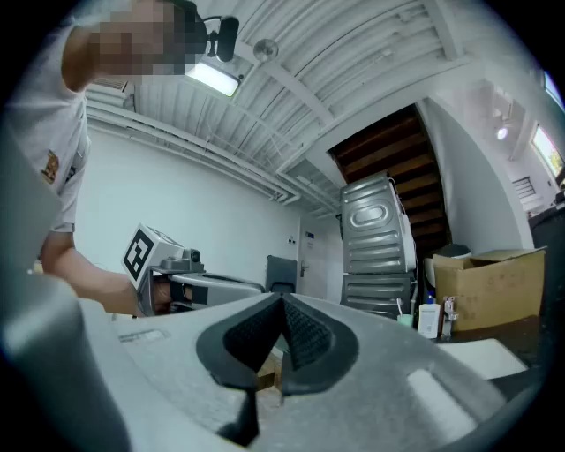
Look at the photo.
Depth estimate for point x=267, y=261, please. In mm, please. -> 2064
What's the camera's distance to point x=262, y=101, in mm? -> 1293
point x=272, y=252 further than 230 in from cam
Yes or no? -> no
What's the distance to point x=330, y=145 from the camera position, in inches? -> 60.9
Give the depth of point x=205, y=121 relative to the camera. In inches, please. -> 59.9
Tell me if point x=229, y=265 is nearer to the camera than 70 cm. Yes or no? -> no
